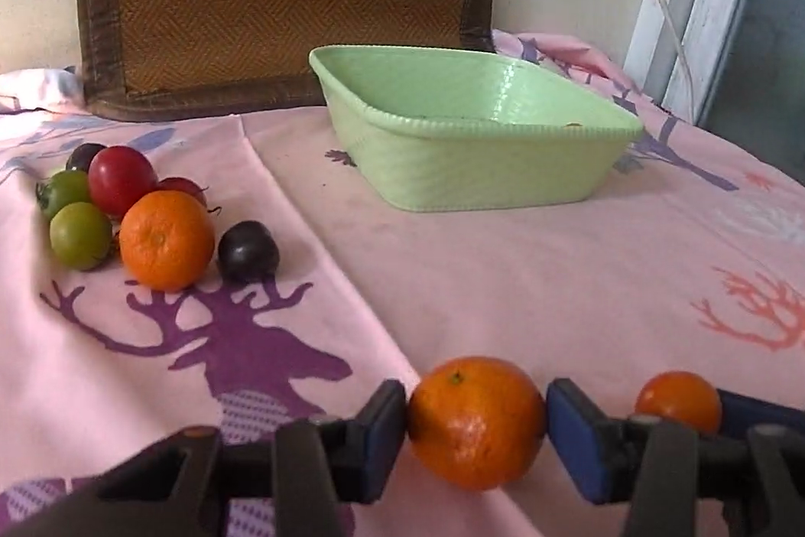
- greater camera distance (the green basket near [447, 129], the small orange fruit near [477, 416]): the green basket
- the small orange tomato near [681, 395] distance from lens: 6.9 inches
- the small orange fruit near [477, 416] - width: 1.4 inches
